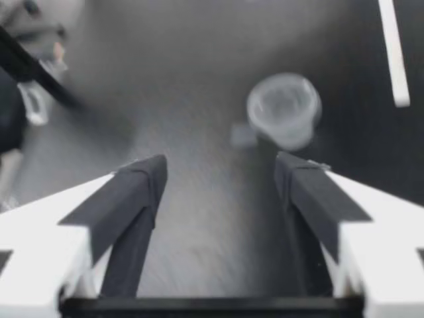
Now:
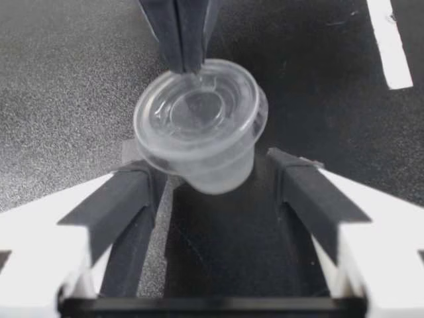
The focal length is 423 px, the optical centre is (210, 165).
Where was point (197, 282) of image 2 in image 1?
[269, 196]
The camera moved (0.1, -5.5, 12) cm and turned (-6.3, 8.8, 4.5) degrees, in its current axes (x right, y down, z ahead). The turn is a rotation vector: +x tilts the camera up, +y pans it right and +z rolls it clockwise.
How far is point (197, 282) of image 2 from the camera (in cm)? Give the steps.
Same point in image 1: (269, 196)
Lens distortion: small
Corrected for the turn = (269, 196) rotated by (6.3, -8.8, -4.5) degrees = (204, 147)
Shift in y = 147 − 282 = -135 px
Pixels from centre = 147 − 165 = -18 px
Depth = (focal length × move down − pixels from centre × move ahead) ÷ shift = (423 × (-5.5) − (-18) × 12) ÷ (-135) = (-2326.5 − (-216)) ÷ (-135) = -2110.5 ÷ (-135) = 15.6 cm
